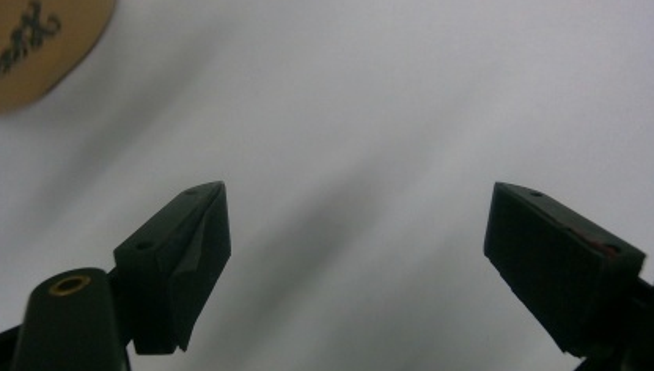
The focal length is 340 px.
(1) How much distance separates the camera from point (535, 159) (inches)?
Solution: Depth: 5.9 inches.
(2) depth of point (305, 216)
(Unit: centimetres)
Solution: Depth: 14.2 centimetres.
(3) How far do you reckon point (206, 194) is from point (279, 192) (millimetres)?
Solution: Estimated: 55 millimetres.
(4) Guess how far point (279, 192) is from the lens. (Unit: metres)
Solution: I'd estimate 0.140 metres.
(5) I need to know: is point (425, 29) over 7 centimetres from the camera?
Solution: yep
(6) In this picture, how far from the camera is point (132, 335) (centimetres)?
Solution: It's roughly 6.7 centimetres from the lens.
